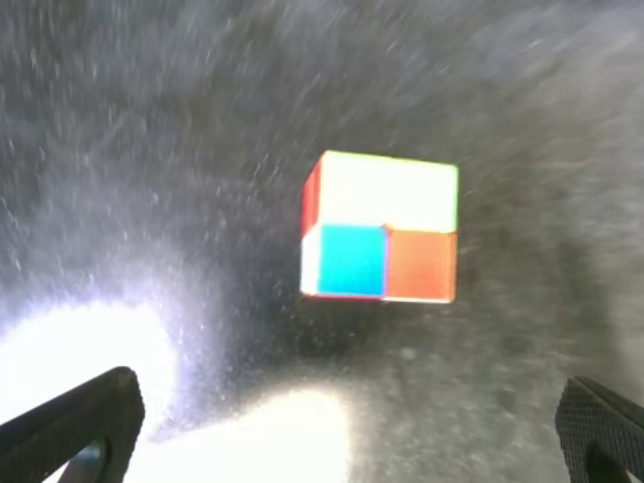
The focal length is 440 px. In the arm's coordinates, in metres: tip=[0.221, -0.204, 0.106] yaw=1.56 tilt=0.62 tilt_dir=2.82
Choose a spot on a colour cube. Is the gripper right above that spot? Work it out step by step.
Colour cube: pixel (380, 230)
Spot straight below the gripper: (303, 333)
Offset right in the picture ≈ 0.021 m
Offset up in the picture ≈ 0.041 m
Picture right, in the arm's axes = (cos(yaw), sin(yaw)) = (cos(1.56), sin(1.56)) = (0.011, 1.000)
Picture up, in the arm's axes = (-sin(yaw), cos(yaw)) = (-1.000, 0.011)
Move = offset right · picture right + offset up · picture up = 0.021 · (0.011, 1.000) + 0.041 · (-1.000, 0.011) = (-0.041, 0.021) m
Goal = tip + move = (0.221, -0.204) + (-0.041, 0.021) = (0.180, -0.183) m
Length of the move = √((-0.041)² + 0.021²) = 0.046 m
Lined up (within 0.02 m)? 0.046 ≥ 0.02, so no
